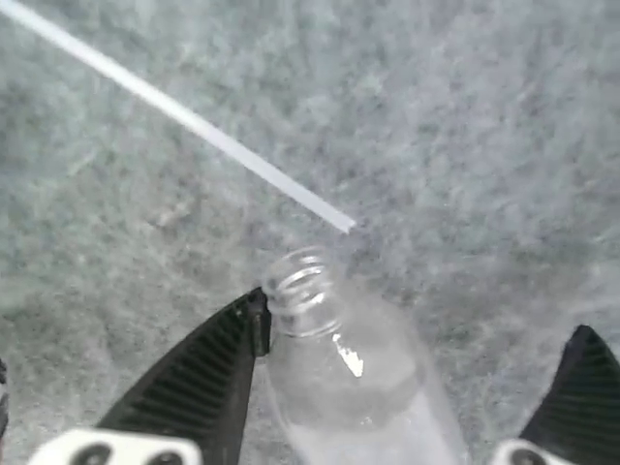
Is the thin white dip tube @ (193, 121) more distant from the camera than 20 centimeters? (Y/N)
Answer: N.
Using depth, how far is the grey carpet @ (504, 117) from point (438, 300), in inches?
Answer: About 2.2 inches.
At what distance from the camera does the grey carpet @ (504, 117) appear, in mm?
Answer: About 111 millimeters.
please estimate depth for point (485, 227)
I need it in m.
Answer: About 0.123 meters.
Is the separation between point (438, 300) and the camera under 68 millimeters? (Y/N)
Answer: N.
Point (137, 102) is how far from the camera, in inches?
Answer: About 4.3 inches.
